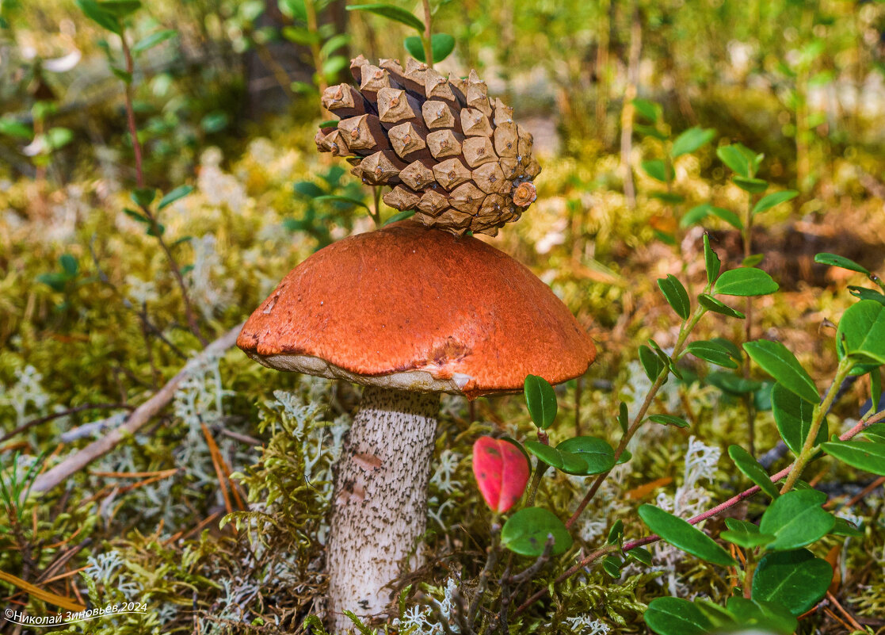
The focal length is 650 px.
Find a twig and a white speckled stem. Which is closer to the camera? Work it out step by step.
Twig: at (141, 184), depth ≈ 23.4 cm
White speckled stem: at (379, 500), depth ≈ 17.1 cm
Comparison: 17.1 < 23.4
Answer: white speckled stem
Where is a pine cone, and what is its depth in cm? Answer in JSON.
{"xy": [432, 145], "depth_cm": 14.3}
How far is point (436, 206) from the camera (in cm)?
14.8
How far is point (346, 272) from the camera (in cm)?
15.0
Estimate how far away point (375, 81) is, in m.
0.145
